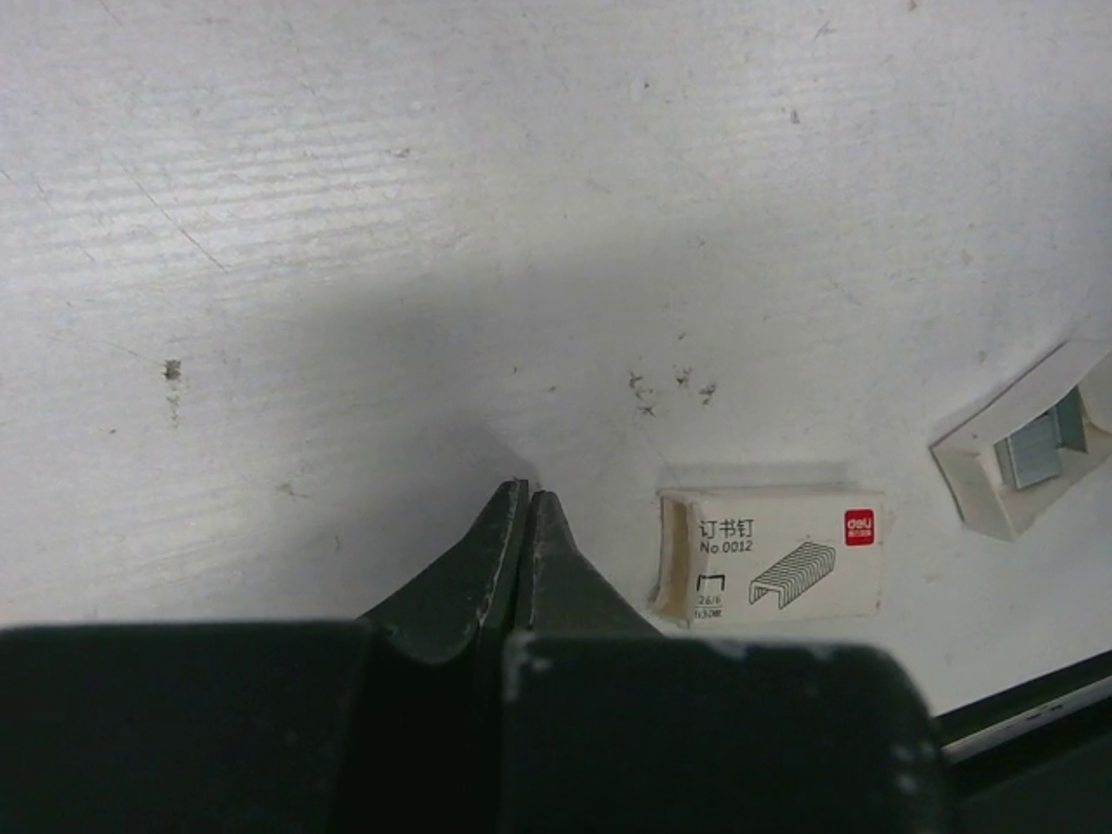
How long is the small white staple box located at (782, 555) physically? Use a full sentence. The object referred to as the small white staple box located at (782, 555) is roughly 2.0 in long.
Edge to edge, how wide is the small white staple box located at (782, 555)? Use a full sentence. Measured across, the small white staple box located at (782, 555) comes to 1.2 in.
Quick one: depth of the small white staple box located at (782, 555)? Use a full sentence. From the lens, the small white staple box located at (782, 555) is about 6.1 in away.
